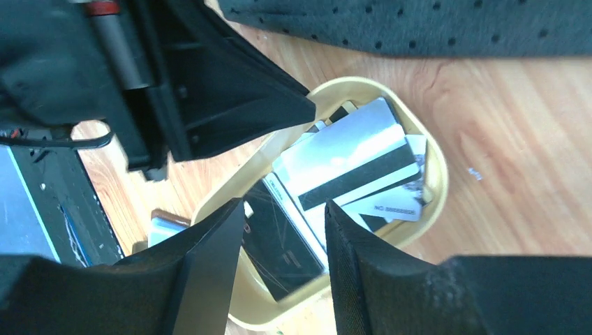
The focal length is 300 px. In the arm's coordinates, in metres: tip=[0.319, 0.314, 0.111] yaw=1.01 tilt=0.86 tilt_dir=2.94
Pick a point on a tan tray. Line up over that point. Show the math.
Tan tray: at (257, 312)
Going straight down, the gripper lands at: (322, 186)
Error right in the image ≈ -0.046 m
Error up in the image ≈ -0.096 m
Image right, in the arm's axes = (cos(yaw), sin(yaw)) = (cos(1.01), sin(1.01)) = (0.532, 0.847)
Image up, in the arm's axes = (-sin(yaw), cos(yaw)) = (-0.847, 0.532)
Move = error right * image right + error up * image up = -0.046 * (0.532, 0.847) + (-0.096) * (-0.847, 0.532) = (0.057, -0.090) m
Target = tip + move = (0.319, 0.314) + (0.057, -0.090) = (0.376, 0.224) m
Distance to move = sqrt(0.057^2 + (-0.090)^2) = 0.107 m
Lined up to begin with (within 0.02 m)? 0.107 >= 0.02, so no
